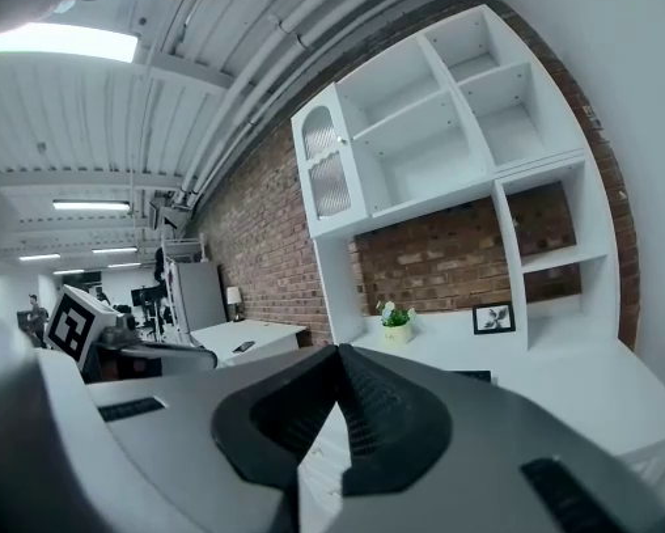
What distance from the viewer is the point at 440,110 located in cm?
51.4

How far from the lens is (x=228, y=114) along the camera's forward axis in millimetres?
1486

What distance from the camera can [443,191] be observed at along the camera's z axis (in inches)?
19.76

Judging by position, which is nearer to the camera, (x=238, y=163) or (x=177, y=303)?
(x=238, y=163)

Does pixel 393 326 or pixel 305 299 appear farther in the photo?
pixel 305 299

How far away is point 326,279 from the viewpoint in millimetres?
869

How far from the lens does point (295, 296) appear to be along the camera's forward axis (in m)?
1.505

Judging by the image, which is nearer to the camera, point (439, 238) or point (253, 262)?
point (439, 238)

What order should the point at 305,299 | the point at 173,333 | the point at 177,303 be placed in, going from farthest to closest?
1. the point at 173,333
2. the point at 177,303
3. the point at 305,299

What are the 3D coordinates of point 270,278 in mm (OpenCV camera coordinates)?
(-548, 108, 1707)

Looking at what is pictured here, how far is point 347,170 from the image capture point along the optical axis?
68.4cm

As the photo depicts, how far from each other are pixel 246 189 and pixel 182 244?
202.2 cm

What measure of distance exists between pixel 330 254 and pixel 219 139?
6.873ft

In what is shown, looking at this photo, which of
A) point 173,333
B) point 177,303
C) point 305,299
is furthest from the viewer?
point 173,333

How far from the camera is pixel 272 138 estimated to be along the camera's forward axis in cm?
151.1

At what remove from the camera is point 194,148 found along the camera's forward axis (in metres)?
2.075

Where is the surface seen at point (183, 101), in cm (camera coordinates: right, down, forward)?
(-152.1, -160.2, 131.4)

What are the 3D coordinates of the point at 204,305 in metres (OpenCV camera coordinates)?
(-1.627, 0.522, 2.287)

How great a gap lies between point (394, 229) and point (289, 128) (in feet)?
3.972

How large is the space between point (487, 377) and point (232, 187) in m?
2.645

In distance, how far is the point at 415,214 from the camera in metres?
0.723

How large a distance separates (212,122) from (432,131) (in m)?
1.787

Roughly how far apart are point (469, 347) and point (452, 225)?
49.5cm
